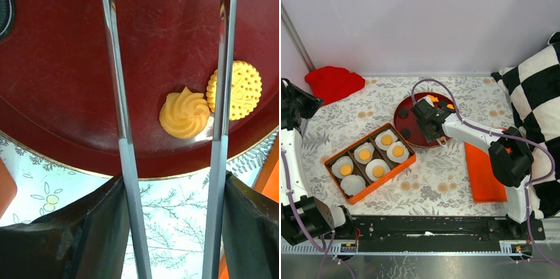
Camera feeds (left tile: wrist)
gap fingertips the ridged swirl cookie at 183,112	63 mm
the flat round cookie at 244,87 offset from the jaw tips along pointing direction	84 mm
fingertips → the dark red plate at 43,104	109 mm
lateral gap from the fingertips to the flat round cookie at 244,87	56 mm to the right
